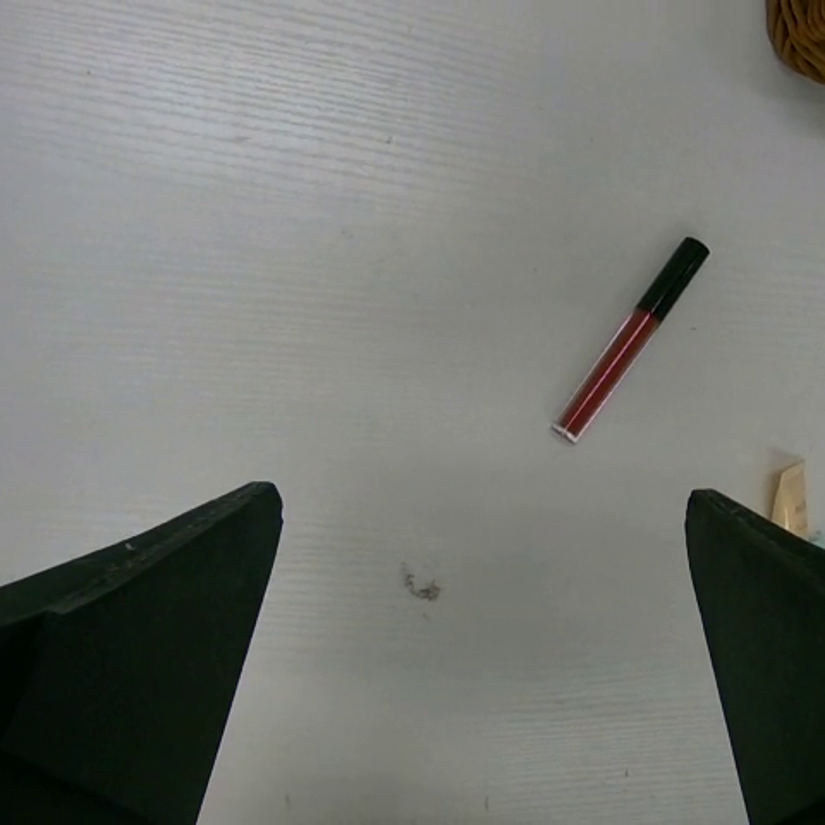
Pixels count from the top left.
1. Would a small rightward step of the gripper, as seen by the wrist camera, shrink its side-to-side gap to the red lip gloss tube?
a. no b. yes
b
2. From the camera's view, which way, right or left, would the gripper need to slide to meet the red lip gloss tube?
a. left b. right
b
